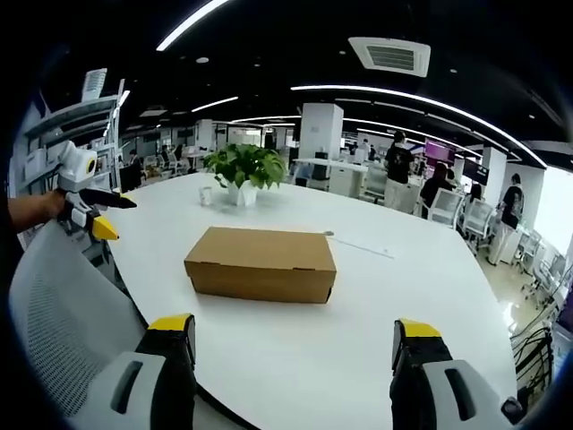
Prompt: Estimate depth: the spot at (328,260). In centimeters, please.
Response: 36.3 cm

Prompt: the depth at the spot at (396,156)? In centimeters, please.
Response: 247.5 cm

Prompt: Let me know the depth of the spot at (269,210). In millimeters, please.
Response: 856 mm

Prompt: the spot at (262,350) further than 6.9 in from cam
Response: yes

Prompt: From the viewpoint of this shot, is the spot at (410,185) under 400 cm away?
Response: yes

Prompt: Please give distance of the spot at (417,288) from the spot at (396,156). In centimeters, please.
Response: 274.3 cm

